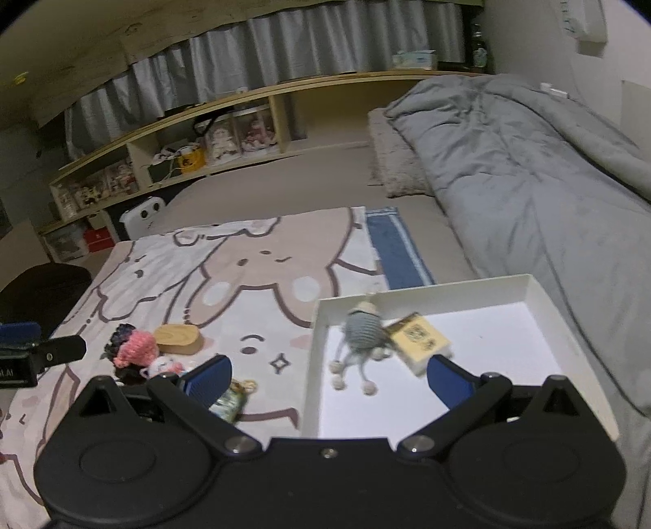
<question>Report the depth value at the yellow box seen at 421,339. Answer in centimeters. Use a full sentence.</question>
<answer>The estimated depth of the yellow box seen at 421,339 from the camera is 35.0cm.</answer>
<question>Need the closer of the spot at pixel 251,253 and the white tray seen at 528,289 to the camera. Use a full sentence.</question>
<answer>Between the spot at pixel 251,253 and the white tray seen at 528,289, the one that comes first in depth is the white tray seen at 528,289.</answer>
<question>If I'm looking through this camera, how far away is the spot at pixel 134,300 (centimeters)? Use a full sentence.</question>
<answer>Looking through the camera, the spot at pixel 134,300 is about 54.3cm away.</answer>
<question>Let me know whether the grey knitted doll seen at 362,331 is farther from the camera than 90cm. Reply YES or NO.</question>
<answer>NO</answer>
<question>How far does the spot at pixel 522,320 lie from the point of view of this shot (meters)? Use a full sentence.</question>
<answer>The camera sees the spot at pixel 522,320 at a depth of 0.370m.</answer>
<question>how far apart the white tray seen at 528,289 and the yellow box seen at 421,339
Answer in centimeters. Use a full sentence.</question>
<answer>The 3D distance between the white tray seen at 528,289 and the yellow box seen at 421,339 comes to 19.2cm.</answer>
